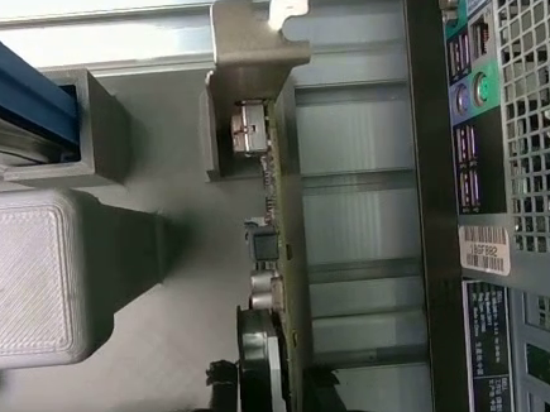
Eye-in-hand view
Operator: Of the two, the surface at (407, 118) and the case wall at pixel (473, 177), which one is farther back?
(A) the case wall at pixel (473, 177)
(B) the surface at (407, 118)
Robot: B
Operator: Does the surface at (70, 99) or the surface at (5, 210) sit farther from the camera?
(A) the surface at (5, 210)
(B) the surface at (70, 99)
Robot: B
Operator: If you stretched a string from the surface at (89, 133) straight to the case wall at pixel (473, 177), how long would it be?
(A) 1.5 inches
(B) 2.9 inches
(C) 0.7 inches
(D) 5.7 inches
Robot: D
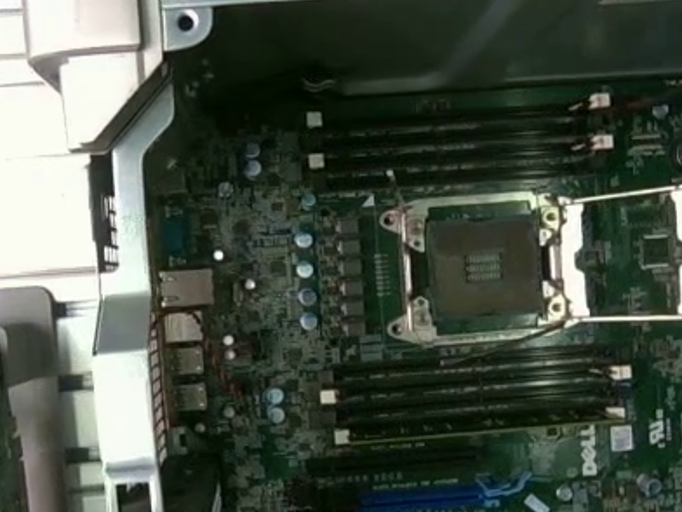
Operator: If you stretched a string from the surface at (371, 343) straight to the surface at (160, 316), how long would it be?
(A) 9.3 inches
(B) 4.3 inches
Robot: B
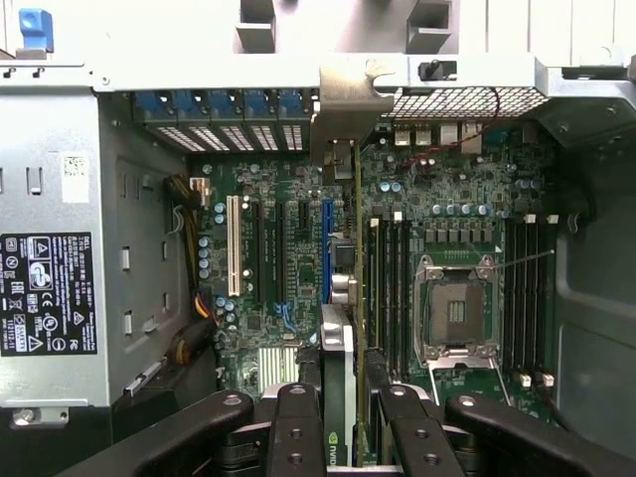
Operator: If you stretched a string from the empty processor socket at pixel (452, 313) straight to the surface at (259, 254), how long would it be?
(A) 4.0 inches
(B) 12.7 inches
(C) 7.1 inches
Robot: C
